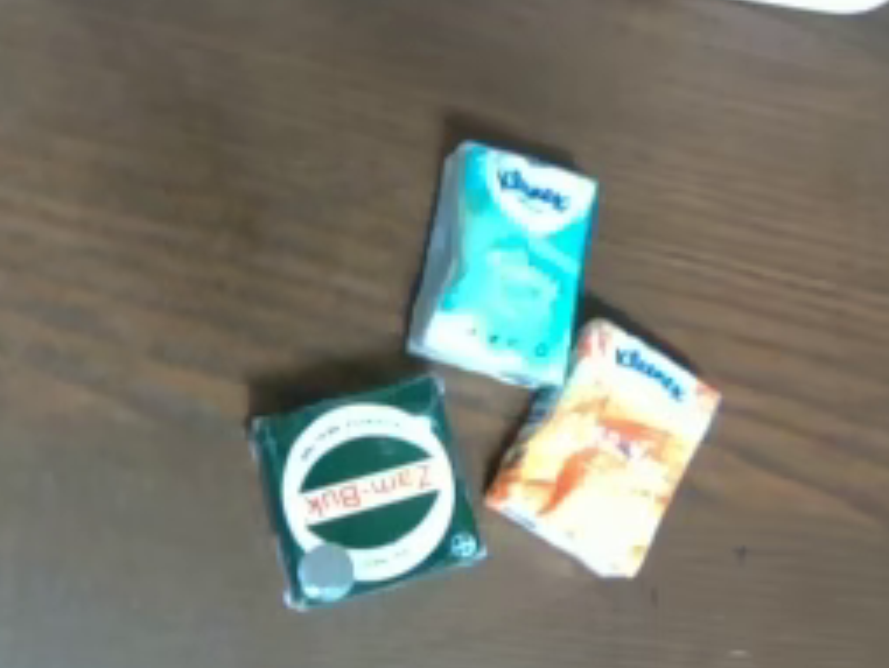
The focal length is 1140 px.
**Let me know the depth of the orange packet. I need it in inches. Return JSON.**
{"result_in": 14.7}

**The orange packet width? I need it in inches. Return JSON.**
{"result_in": 2.1}

